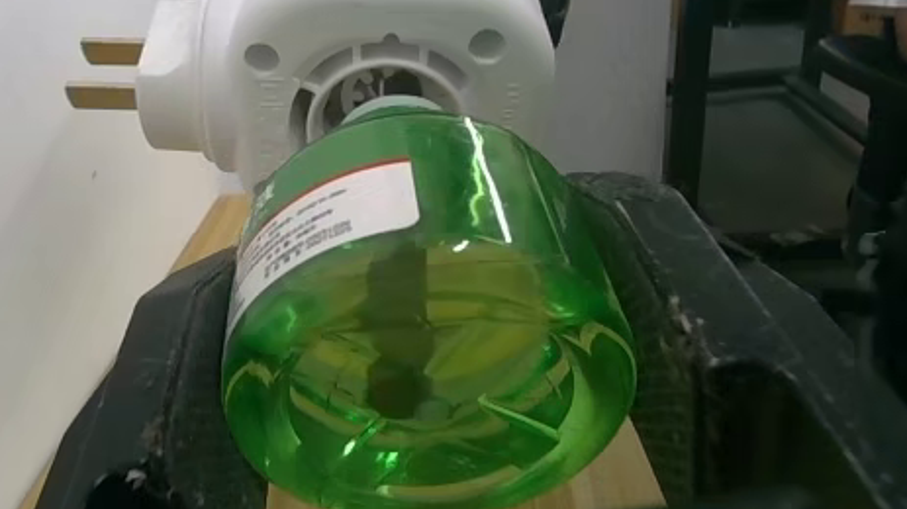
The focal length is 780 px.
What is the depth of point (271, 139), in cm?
12.4
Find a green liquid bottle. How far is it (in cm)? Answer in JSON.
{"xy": [428, 367], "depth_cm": 8.0}
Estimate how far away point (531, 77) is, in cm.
11.8
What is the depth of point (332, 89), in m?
0.118
